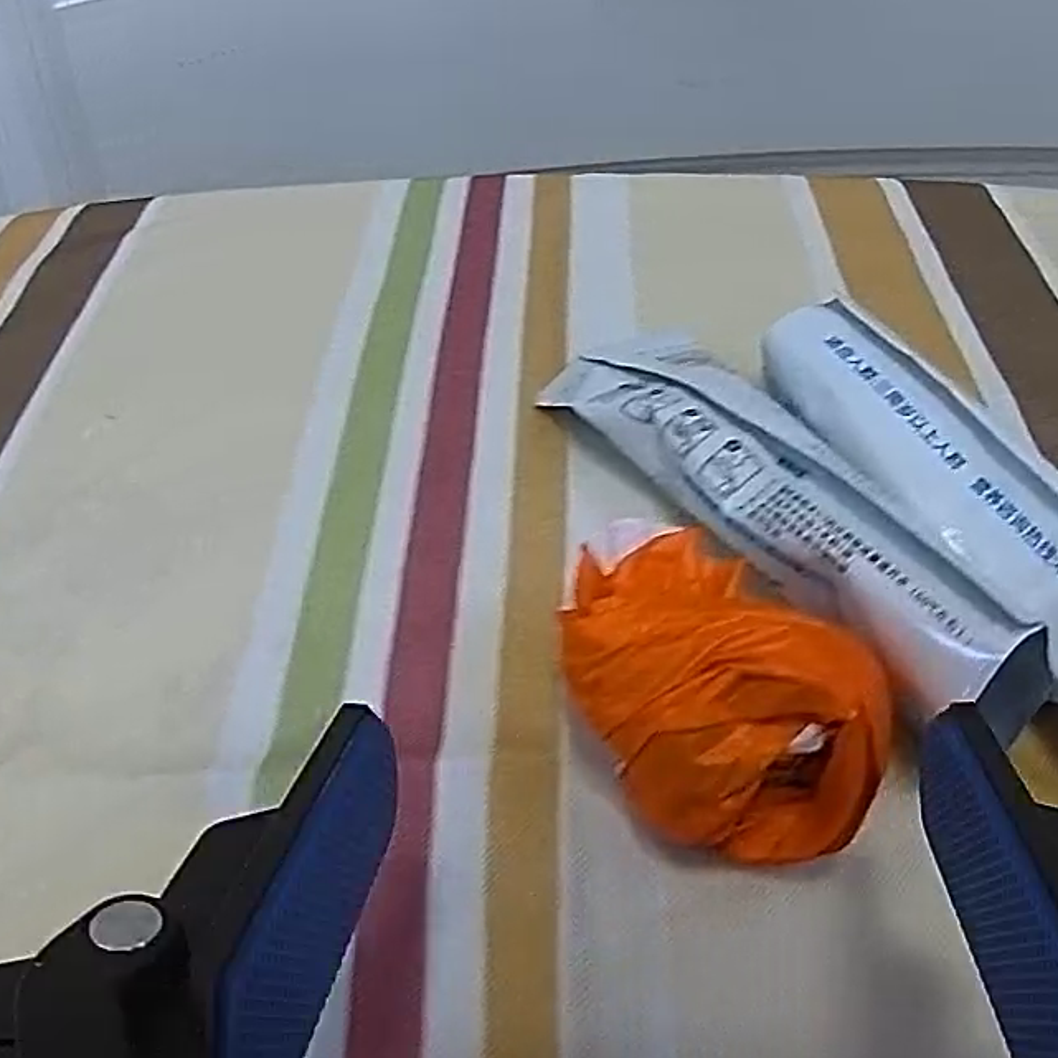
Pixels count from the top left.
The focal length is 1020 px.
Operator: Is a small leftward camera yaw a good way to centre the white packet at x=1048, y=555?
Robot: no
Operator: Which side of the image centre has room free of the orange bag at x=736, y=712, right or left?
Robot: left
